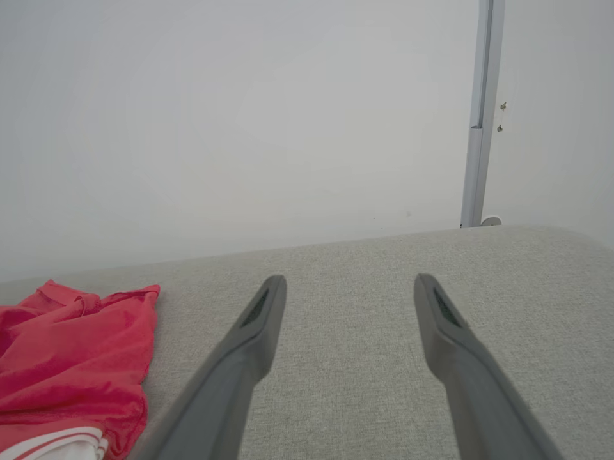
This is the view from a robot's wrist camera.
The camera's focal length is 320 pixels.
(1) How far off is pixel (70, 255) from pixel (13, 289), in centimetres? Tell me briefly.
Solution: Straight-line distance, pixel (13, 289) to pixel (70, 255): 14.6 cm.
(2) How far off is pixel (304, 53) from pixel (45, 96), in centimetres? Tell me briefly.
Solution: Straight-line distance, pixel (45, 96) to pixel (304, 53): 39.4 cm.
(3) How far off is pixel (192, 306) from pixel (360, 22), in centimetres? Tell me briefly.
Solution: Straight-line distance, pixel (360, 22) to pixel (192, 306): 45.4 cm.
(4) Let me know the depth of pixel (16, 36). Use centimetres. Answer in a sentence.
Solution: The z-distance from the camera to pixel (16, 36) is 47.1 cm.
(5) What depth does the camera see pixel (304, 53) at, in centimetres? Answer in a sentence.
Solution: From where the picture was taken, pixel (304, 53) is about 48.3 cm away.
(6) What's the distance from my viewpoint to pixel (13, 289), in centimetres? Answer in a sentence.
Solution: Relative to the camera, pixel (13, 289) sits at a depth of 49.1 cm.
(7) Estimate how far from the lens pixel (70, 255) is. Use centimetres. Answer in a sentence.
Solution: Pixel (70, 255) sits 63.2 cm from the camera.
